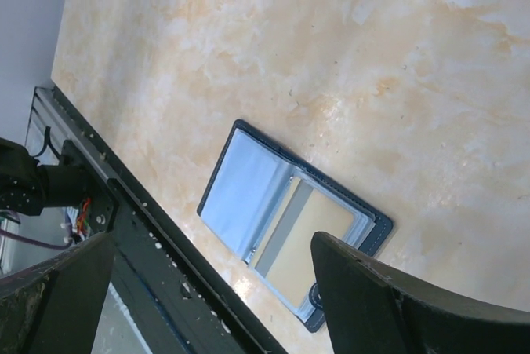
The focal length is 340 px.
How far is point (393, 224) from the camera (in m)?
0.21
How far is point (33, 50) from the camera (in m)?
0.65
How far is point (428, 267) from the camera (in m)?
0.20
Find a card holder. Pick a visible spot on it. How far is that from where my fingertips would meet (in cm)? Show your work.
Where the fingertips would meet: pixel (212, 237), depth ≈ 14.9 cm
Card holder: pixel (258, 188), depth ≈ 28.0 cm
Ahead = object depth − fingertip depth = 28.0 − 14.9 = 13.1 cm
Right of the fingertips ≈ 3.4 cm
Down from the fingertips ≈ -2.2 cm
Total distance = √(ahead² + right² + down²) = √(13.1² + 3.4² + (-2.2)²) = 13.7 cm
